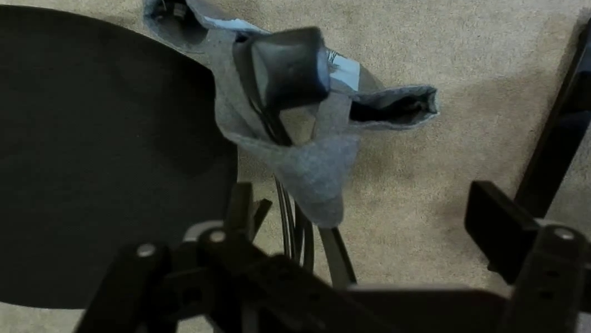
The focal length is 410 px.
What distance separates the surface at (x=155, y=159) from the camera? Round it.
0.58 m
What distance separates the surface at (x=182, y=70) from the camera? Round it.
0.57 m
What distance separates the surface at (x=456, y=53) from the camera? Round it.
0.98 m
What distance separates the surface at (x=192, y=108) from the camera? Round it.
0.58 m
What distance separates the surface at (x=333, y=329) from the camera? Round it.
0.07 m
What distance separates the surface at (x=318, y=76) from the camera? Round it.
0.14 m
